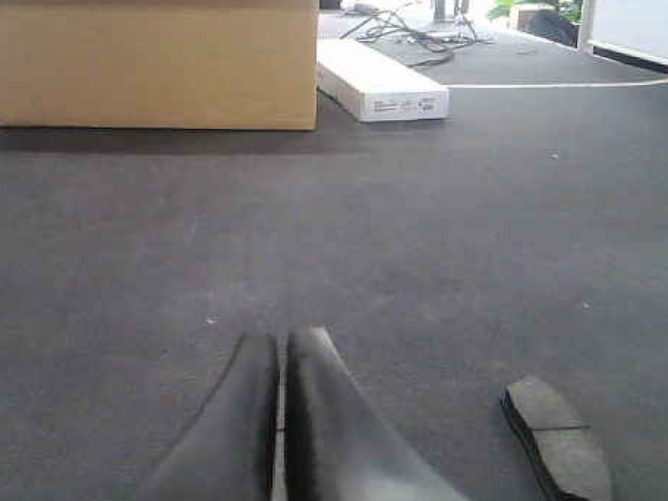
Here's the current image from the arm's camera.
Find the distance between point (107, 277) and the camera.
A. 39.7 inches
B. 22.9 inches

B

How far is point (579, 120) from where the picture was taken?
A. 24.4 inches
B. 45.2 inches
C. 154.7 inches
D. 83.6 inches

B

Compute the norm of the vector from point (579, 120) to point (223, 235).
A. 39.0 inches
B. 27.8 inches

B

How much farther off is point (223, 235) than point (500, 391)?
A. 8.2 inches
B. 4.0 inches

A

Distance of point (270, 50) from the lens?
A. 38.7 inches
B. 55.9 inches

A

